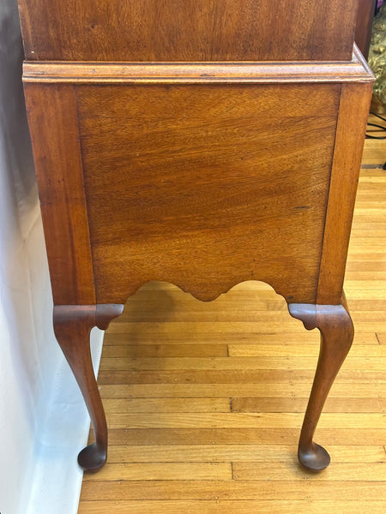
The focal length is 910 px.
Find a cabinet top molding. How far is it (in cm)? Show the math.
Position in the image: (198, 72)
Endpoints: (23, 72), (370, 72)
Apparent size = 370 - 23 = 347 px
Real size: about 54.0 cm
Depth = focal length * real size / apparent size = 910 * 54.0 / 347 = 141.6 cm
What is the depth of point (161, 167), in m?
1.482
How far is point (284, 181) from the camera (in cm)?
150.1
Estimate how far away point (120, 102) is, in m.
1.432
